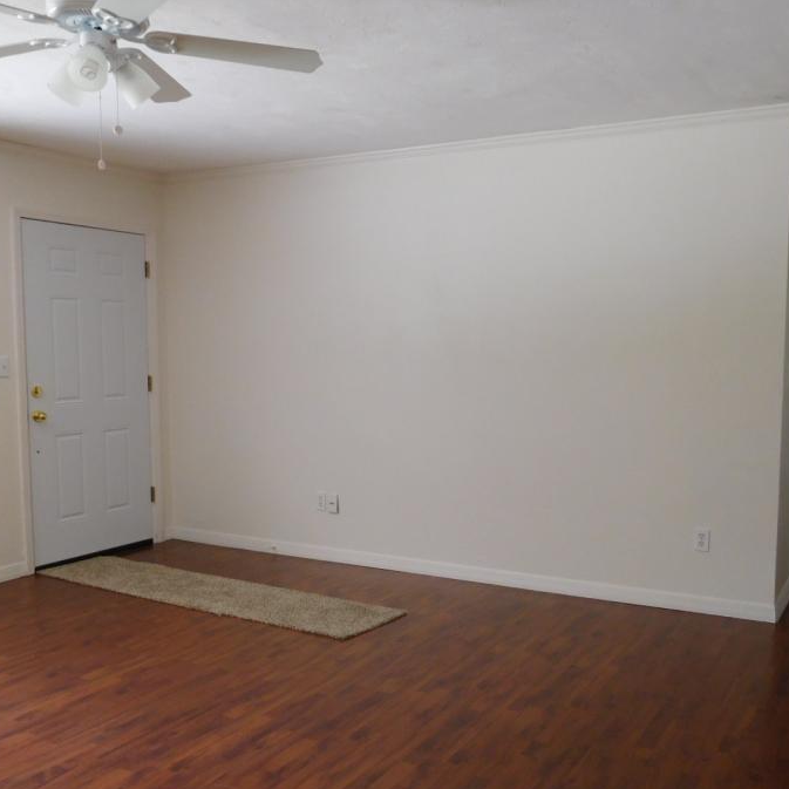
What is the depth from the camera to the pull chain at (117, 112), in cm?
258.3
